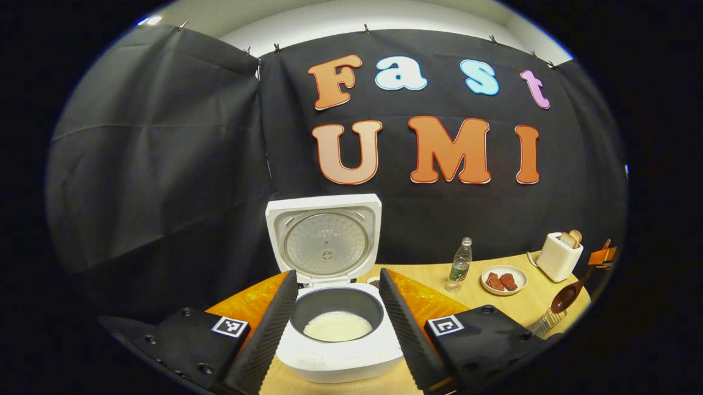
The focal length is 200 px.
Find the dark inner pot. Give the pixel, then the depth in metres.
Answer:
(336, 323), 0.406 metres

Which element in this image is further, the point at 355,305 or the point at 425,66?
the point at 425,66

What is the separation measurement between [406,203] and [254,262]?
770 mm

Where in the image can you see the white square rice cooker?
[338, 353]

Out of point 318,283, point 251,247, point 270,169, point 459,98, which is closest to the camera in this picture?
point 318,283

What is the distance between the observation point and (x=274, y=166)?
0.973m

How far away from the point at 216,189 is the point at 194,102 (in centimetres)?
42.0

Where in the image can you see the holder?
[545, 323]

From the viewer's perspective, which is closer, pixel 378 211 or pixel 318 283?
pixel 378 211

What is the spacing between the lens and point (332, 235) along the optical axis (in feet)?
1.347

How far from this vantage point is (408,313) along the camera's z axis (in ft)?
0.277

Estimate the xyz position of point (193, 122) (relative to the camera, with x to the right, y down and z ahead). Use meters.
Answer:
(-0.580, -0.319, 0.493)

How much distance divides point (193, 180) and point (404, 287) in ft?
2.371

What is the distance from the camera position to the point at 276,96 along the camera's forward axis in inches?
34.28

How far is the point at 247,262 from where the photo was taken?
763mm

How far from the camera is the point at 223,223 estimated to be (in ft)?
2.136

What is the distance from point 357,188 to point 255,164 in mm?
513

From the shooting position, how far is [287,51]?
0.801 metres

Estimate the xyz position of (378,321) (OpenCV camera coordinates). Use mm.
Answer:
(60, 283, 316)

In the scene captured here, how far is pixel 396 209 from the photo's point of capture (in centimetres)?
82.2
